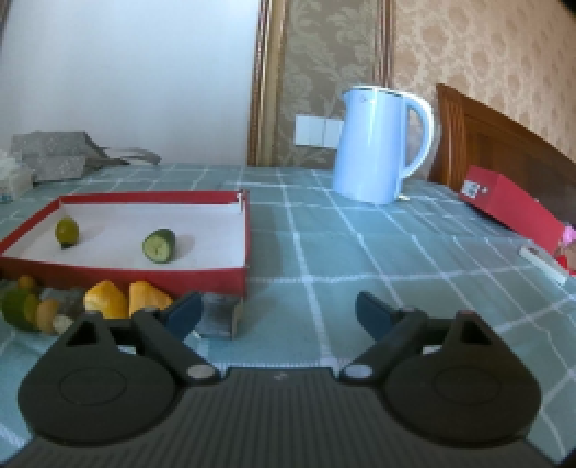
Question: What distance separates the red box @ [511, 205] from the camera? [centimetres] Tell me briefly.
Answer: Looks like 43.7 cm.

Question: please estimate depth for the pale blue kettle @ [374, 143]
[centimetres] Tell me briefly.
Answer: Around 47.5 cm.

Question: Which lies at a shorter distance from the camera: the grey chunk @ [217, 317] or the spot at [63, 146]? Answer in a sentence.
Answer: The grey chunk @ [217, 317] is closer to the camera.

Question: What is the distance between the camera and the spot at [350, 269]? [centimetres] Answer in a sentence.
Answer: That's 28.6 cm.

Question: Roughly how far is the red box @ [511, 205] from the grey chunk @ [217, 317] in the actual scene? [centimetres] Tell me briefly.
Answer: Straight line: 63.1 cm.

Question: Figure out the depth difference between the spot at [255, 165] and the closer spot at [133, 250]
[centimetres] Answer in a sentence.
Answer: My estimate is 48.4 cm.

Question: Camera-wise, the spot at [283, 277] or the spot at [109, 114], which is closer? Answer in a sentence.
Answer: The spot at [283, 277] is nearer.

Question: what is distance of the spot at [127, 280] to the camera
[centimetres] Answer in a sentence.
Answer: I'd estimate 19.6 cm.

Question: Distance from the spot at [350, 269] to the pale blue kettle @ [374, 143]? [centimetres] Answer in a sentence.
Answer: They're about 30.0 cm apart.

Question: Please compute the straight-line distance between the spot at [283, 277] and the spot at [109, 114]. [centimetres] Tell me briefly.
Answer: 85.4 cm or so.

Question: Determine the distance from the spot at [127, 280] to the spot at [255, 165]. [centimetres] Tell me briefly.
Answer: ~60.9 cm

